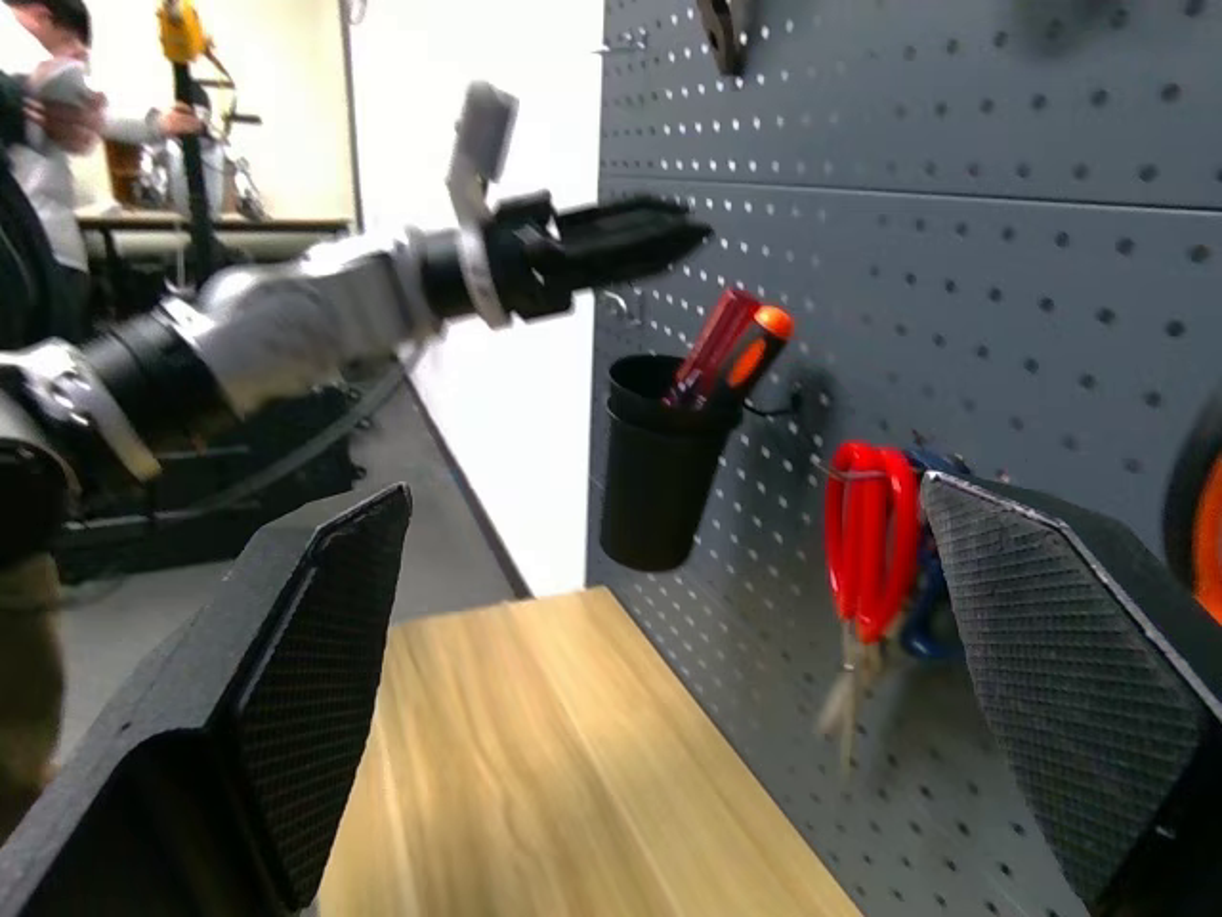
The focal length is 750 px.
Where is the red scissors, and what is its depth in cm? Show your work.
Position in the image: (871, 577)
Endpoints: (872, 446), (872, 642)
Size in the image = 642 - 446 = 196 px
Actual size ≈ 8.5 cm
Distance = focal length * actual size / size in the image = 750 * 8.5 / 196 = 32.5 cm
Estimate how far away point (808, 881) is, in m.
0.433
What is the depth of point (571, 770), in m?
0.520
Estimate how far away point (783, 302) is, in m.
0.437
